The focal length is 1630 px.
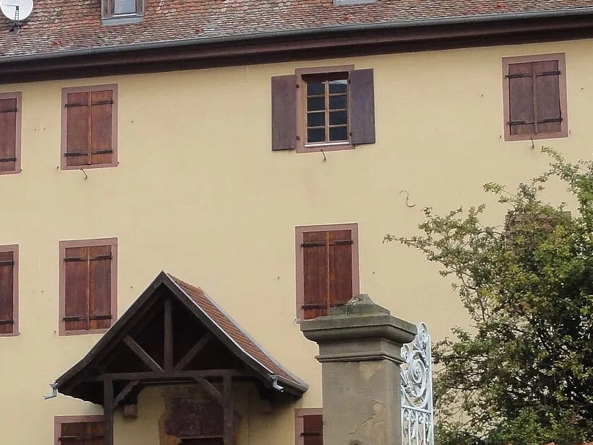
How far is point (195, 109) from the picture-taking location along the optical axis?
2512cm

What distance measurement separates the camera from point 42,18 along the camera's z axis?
86.7 feet

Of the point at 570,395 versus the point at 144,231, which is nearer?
the point at 570,395

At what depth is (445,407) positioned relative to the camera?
2008 cm

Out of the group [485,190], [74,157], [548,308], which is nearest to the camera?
[548,308]

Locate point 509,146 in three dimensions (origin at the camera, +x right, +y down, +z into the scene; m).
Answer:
(3.10, -1.10, 23.88)

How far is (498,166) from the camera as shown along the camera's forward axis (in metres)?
23.9

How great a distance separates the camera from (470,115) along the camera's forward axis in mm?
24133

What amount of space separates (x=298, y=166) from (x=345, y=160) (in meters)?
0.71

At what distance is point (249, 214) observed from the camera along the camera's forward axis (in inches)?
968

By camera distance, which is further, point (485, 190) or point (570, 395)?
point (485, 190)

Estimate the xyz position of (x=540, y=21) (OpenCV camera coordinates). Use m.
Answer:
(3.56, -2.94, 24.00)

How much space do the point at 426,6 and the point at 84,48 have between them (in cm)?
530

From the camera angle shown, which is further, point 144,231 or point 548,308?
point 144,231

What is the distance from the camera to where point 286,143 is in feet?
80.7

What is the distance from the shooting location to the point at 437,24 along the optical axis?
2411cm

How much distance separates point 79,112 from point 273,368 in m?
5.26

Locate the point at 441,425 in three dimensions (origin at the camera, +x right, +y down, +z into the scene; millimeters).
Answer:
(1604, 2247, 18102)

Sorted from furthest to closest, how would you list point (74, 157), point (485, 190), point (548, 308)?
point (74, 157) > point (485, 190) > point (548, 308)

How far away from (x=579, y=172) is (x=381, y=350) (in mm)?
13705

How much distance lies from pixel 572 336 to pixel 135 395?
9138 mm

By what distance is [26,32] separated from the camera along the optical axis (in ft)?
85.8

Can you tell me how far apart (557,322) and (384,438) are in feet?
23.8
